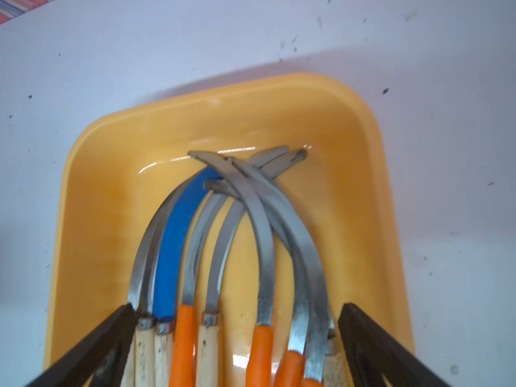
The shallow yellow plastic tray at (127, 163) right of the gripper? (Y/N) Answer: N
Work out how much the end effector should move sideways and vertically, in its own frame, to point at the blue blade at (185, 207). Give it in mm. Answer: left 57; down 23
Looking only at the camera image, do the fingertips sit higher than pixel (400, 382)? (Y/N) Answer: Y
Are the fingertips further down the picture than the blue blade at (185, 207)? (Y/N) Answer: Y
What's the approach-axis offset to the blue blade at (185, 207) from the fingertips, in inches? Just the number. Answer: 5.1
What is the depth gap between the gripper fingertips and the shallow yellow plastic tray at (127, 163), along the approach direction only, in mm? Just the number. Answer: 161
